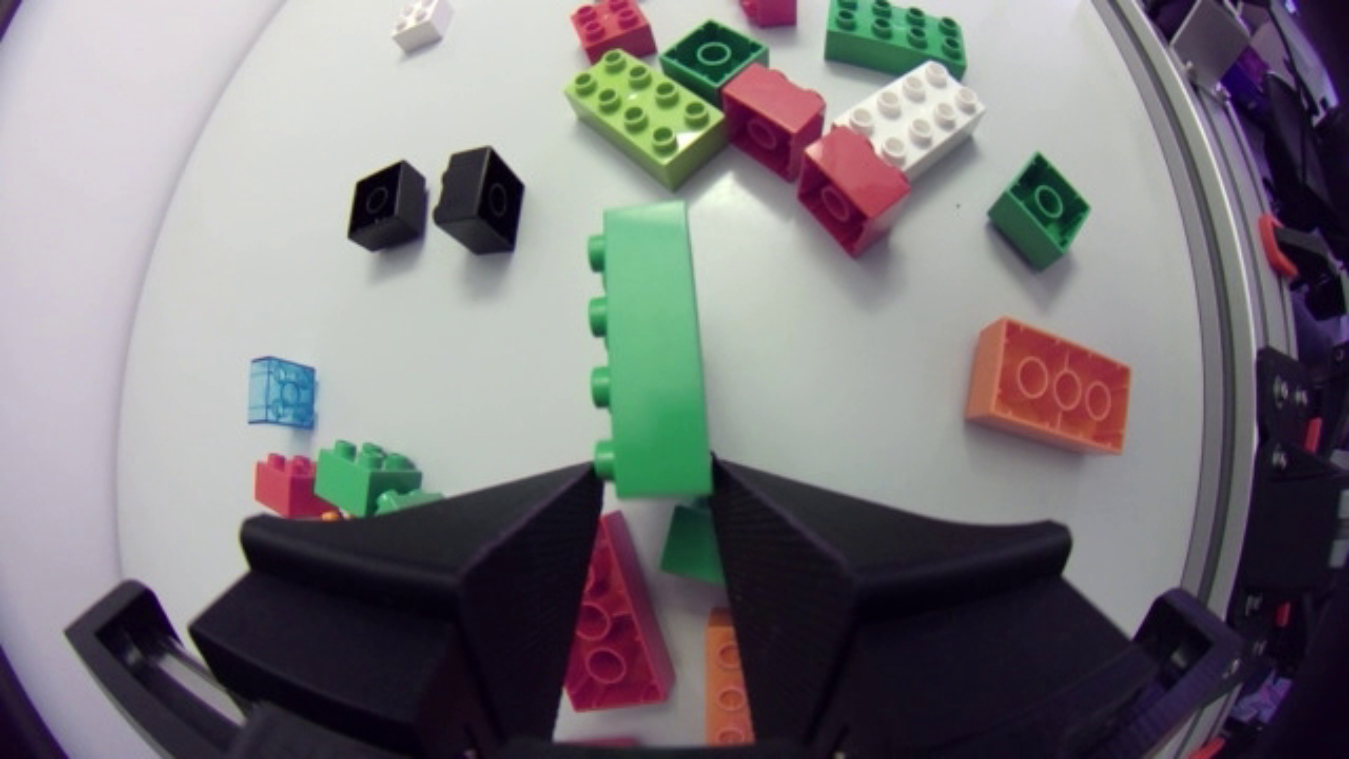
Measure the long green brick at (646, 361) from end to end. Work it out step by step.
True size ≈ 6.9 cm
Edge pixels: (636, 208), (656, 498)
Apparent size = √((656 − 636)² + (498 − 208)²) = 291 px
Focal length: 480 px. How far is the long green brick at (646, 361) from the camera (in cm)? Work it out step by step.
Distance = focal length × true size / apparent size = 480 × 6.9 / 291 = 11.4 cm
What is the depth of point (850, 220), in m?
0.148
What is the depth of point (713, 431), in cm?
15.3
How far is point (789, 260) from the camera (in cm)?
16.0
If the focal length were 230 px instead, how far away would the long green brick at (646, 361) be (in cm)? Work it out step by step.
Distance = focal length × true size / apparent size = 230 × 6.9 / 291 = 5.5 cm
